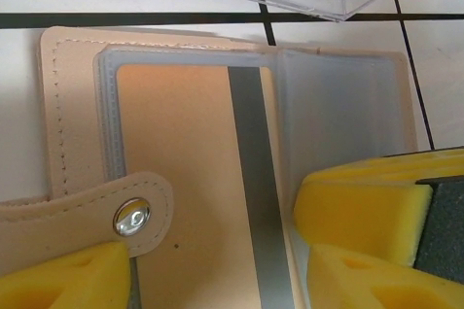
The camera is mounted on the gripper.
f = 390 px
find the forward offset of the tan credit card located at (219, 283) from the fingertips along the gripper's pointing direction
0.008 m.
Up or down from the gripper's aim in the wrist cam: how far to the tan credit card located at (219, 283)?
Down: 0.017 m.
